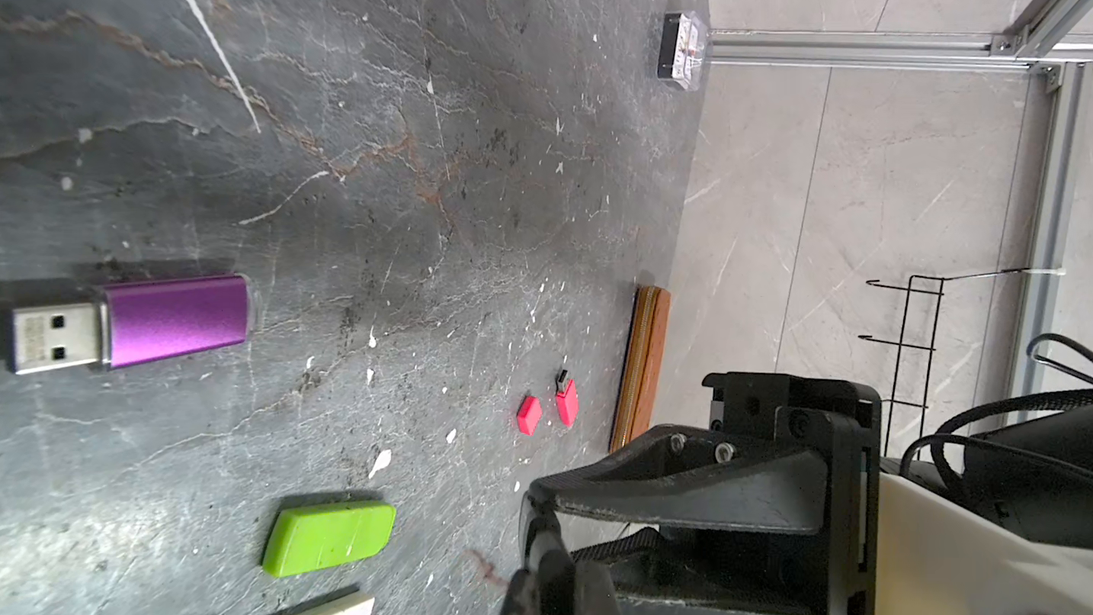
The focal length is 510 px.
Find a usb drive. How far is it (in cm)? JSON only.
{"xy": [146, 320], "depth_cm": 11.3}
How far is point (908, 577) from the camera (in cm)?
13.8
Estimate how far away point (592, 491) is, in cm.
13.1
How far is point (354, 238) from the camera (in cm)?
17.6
